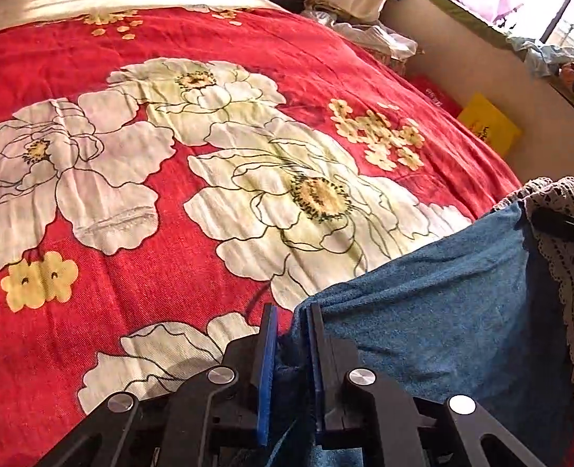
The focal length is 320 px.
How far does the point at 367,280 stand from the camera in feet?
0.521

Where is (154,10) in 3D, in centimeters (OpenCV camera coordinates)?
(-20.4, -34.3, 38.1)

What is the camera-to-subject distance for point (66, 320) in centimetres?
11.7

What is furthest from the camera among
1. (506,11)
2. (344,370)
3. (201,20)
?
(506,11)

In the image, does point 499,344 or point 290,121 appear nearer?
point 499,344

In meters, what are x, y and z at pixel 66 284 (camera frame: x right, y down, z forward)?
(-0.104, 0.024, 0.126)

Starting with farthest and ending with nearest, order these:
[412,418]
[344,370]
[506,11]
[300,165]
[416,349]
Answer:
[506,11], [300,165], [416,349], [344,370], [412,418]

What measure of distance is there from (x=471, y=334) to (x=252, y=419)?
14.6cm

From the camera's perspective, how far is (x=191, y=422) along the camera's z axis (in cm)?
6.1

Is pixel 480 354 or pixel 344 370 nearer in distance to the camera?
pixel 344 370

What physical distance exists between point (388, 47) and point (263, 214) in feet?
4.389

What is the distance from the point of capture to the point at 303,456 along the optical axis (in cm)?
9.9

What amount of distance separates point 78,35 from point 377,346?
1.481 feet

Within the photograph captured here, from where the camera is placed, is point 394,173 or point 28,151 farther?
point 394,173

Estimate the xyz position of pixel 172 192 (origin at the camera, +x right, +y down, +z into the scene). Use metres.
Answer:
(-0.066, -0.024, 0.179)

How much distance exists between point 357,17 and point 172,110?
146.2cm

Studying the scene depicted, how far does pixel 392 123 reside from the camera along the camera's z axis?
316 millimetres

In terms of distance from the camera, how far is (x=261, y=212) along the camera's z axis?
7.61 inches

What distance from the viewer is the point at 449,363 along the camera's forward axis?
0.478ft

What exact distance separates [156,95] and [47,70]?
140mm

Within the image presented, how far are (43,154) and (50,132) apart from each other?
0.076 ft

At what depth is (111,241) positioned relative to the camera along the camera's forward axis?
148 millimetres

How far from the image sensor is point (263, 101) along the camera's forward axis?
0.892ft
